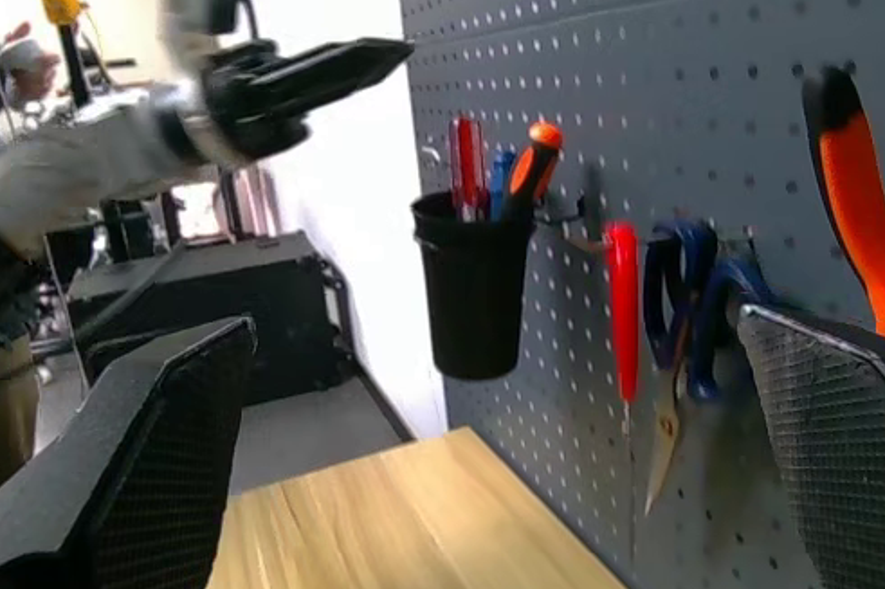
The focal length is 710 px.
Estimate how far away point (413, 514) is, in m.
0.611
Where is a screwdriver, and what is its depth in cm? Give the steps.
Pixel: (534, 168)
Opposite edges: (514, 220), (550, 125)
Size in the image = sqrt((550 - 514)^2 + (220 - 125)^2) = 102 px
True size ≈ 5.9 cm
Distance from the camera = focal length * true size / size in the image = 710 * 5.9 / 102 = 41.1 cm
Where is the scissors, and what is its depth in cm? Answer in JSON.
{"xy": [689, 267], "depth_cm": 31.5}
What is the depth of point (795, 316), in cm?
9.3
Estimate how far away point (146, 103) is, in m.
0.402
